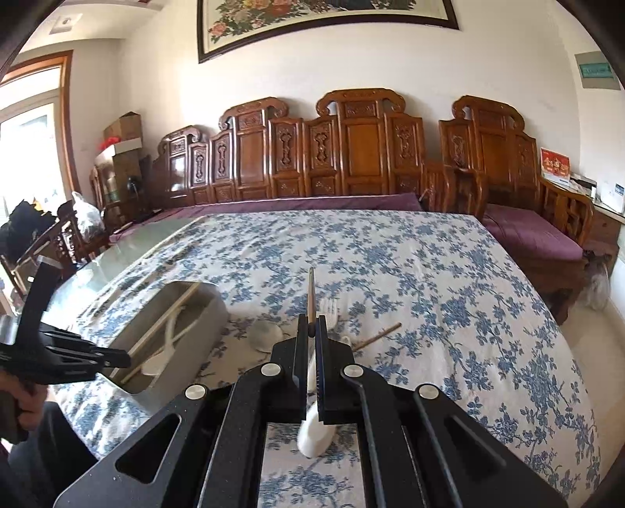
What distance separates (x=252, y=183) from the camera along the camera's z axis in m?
1.478

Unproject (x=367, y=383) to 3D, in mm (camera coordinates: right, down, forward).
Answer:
(19, 40, 71)

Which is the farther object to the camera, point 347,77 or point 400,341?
point 347,77

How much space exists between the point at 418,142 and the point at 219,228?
3.710 feet

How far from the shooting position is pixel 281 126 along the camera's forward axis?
131.6cm

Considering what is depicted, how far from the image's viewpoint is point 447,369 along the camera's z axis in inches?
9.02

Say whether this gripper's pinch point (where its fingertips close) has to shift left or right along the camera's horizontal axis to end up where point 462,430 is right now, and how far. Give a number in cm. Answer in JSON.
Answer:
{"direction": "right", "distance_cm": 4.3}

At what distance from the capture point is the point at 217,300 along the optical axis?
319 millimetres

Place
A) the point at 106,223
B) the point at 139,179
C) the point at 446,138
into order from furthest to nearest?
the point at 139,179, the point at 106,223, the point at 446,138

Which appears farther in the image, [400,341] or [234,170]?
[234,170]

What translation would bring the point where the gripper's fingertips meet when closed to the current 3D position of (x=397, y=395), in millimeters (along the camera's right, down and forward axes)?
(28, 8, -59)

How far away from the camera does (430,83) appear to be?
97.9 cm

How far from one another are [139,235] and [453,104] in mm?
1749

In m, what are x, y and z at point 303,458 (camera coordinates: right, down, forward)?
(-0.007, 0.178, 0.167)

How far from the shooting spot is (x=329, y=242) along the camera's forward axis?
0.553 meters

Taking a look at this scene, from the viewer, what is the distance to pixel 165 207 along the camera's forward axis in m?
1.751

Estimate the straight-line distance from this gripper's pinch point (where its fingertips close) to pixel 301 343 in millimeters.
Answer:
30

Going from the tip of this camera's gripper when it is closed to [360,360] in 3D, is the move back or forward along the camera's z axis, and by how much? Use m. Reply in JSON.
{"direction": "forward", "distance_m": 0.135}

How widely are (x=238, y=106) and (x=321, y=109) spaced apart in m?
0.583

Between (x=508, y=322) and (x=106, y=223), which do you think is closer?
(x=508, y=322)

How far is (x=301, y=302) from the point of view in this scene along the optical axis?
371mm

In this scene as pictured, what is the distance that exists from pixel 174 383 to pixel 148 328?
5.50 inches

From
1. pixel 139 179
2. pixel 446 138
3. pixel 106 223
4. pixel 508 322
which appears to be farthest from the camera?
pixel 139 179

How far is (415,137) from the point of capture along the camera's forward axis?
3.679 ft

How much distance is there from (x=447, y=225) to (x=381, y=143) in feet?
2.724

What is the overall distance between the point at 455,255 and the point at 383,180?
92.6cm

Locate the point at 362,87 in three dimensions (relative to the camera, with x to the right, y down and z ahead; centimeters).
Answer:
(30.4, -104.0, 111.9)
